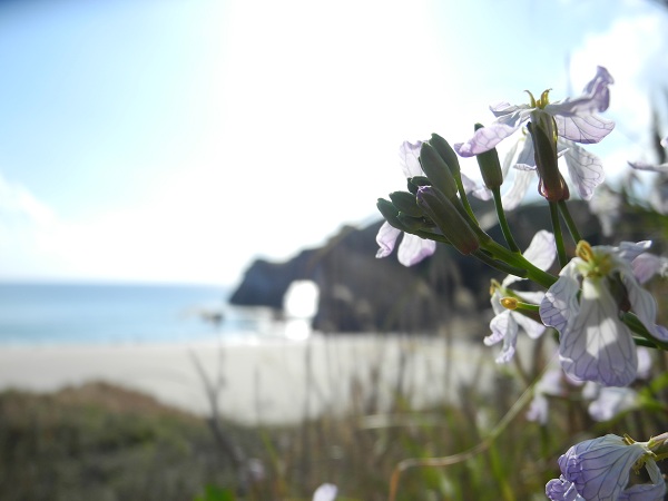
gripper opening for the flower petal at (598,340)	1 cm
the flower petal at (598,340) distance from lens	15 cm
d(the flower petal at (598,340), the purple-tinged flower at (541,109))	5 cm
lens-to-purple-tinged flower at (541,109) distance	18 cm
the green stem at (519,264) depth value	17 cm
